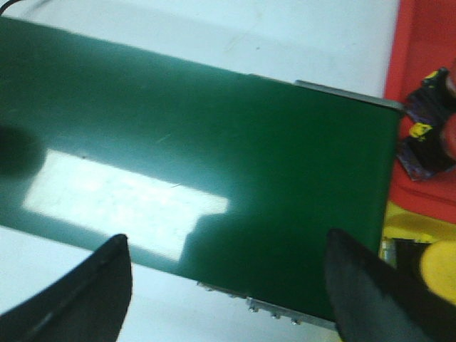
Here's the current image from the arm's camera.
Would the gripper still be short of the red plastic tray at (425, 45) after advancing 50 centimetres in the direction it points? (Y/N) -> N
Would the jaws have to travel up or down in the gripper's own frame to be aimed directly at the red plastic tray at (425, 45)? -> up
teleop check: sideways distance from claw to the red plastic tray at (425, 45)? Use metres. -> right: 0.180
